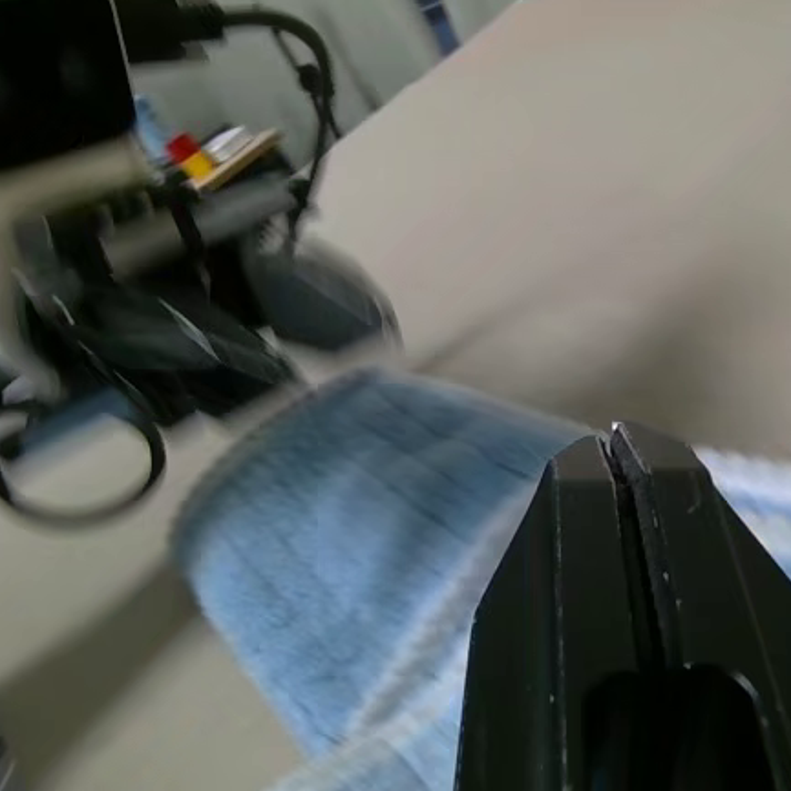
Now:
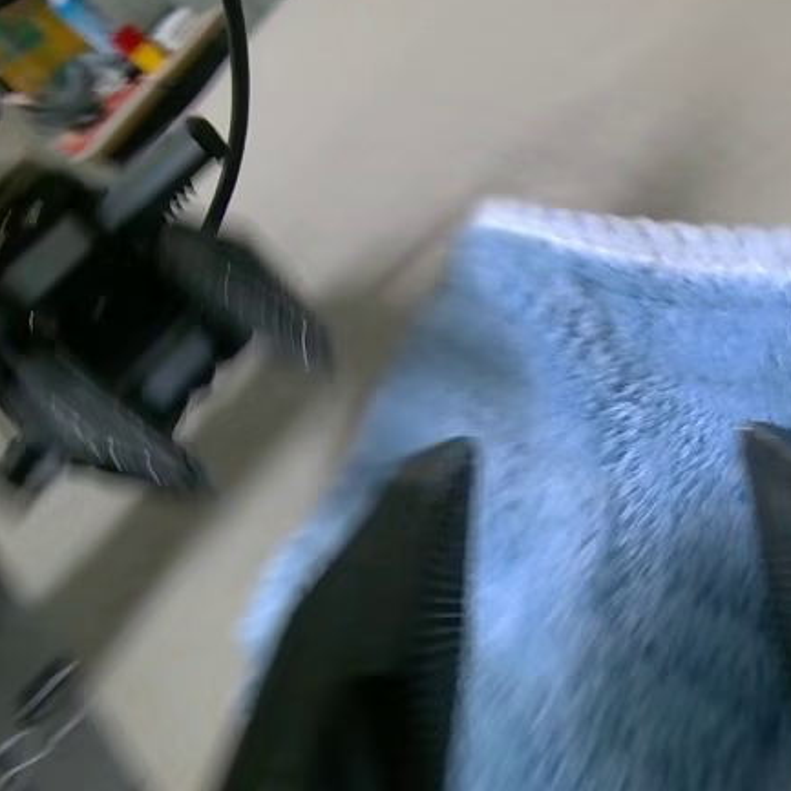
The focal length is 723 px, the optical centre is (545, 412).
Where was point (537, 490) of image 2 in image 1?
hidden
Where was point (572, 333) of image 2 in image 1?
hidden
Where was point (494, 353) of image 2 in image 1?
hidden
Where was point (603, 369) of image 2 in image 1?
hidden
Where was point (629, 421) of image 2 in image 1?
hidden
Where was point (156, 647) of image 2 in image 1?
[155, 775]
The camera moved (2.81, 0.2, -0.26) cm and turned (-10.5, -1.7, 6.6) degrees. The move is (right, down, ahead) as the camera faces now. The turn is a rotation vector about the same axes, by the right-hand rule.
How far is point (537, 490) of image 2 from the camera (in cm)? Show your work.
Same point in image 1: hidden, so can't triangulate
Estimated depth ≈ 13.4 cm
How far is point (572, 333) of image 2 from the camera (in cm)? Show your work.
Same point in image 1: hidden, so can't triangulate
Estimated depth ≈ 14.3 cm
